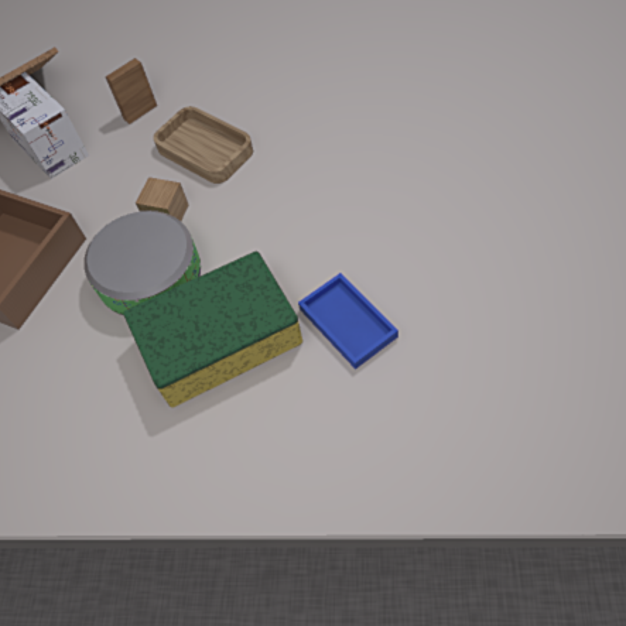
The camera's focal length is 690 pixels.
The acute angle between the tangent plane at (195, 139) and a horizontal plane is 0 deg.
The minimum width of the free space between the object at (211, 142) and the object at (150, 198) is 3 centimeters.
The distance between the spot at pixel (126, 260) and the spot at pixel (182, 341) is 9 centimeters.
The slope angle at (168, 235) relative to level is 0 deg.
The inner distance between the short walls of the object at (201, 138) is 7 centimeters.
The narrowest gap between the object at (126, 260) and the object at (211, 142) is 6 centimeters.
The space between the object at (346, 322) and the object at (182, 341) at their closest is 1 centimeter.
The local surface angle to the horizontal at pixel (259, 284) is 0 deg.
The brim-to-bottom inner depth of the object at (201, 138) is 1 centimeter.
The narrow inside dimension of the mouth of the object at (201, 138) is 5 centimeters.
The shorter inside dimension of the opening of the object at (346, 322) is 4 centimeters.
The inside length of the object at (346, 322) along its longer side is 6 centimeters.
